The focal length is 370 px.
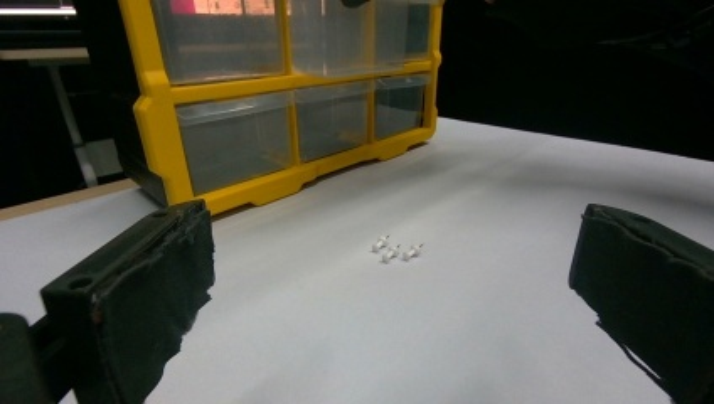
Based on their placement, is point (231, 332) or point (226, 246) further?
point (226, 246)

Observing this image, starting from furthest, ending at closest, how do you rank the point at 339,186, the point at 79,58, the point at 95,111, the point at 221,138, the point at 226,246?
1. the point at 95,111
2. the point at 79,58
3. the point at 339,186
4. the point at 221,138
5. the point at 226,246

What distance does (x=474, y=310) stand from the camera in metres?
0.23

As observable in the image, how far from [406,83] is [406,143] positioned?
3.24 inches

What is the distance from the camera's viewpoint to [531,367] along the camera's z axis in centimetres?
19.2

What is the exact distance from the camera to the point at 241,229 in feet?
1.06

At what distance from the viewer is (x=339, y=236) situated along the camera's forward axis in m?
0.31

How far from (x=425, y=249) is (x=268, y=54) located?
228mm

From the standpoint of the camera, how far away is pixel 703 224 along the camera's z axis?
33.3 centimetres

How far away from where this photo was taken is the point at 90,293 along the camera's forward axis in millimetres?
54

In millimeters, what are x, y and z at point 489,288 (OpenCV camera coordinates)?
(91, 59, 251)

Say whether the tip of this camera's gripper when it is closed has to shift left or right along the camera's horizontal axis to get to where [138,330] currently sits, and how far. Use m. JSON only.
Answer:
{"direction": "left", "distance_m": 0.047}

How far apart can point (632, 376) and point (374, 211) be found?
0.23 m

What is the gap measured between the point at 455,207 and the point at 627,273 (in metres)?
0.29

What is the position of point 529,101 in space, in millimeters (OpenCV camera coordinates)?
(422, -246, 889)

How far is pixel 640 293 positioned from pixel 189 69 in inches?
12.58

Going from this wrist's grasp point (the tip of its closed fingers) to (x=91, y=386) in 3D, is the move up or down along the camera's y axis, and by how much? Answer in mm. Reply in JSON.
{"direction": "down", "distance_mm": 21}

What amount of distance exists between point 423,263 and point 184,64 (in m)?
0.25

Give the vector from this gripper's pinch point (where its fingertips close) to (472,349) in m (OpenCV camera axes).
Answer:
(0.055, 0.075, 0.090)

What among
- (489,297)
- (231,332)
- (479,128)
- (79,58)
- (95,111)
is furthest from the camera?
(95,111)

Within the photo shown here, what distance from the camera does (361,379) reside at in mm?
186

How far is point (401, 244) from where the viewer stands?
0.30m

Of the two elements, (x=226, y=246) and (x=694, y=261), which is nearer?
(x=694, y=261)

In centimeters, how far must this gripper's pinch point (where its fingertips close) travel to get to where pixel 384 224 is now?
22.0

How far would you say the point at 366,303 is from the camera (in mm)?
237

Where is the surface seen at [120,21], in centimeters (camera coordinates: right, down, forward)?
(-17.3, -13.3, 26.5)
